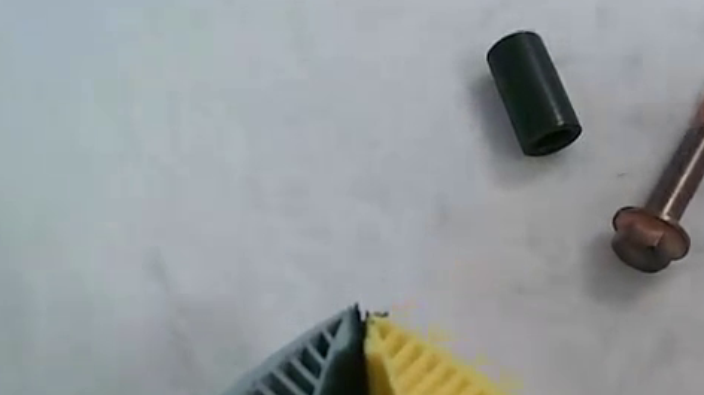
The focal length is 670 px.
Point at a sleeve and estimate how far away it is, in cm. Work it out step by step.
Location: (533, 94)
Endpoints: (509, 34), (556, 150)
Apparent size = sqrt((556 - 509)^2 + (150 - 34)^2) = 125 px
Physical size ≈ 3.8 cm
Distance from the camera = focal length * physical size / apparent size = 670 * 3.8 / 125 = 20.4 cm
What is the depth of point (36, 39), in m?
0.234
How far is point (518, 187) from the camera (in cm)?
19.9
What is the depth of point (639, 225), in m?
0.176
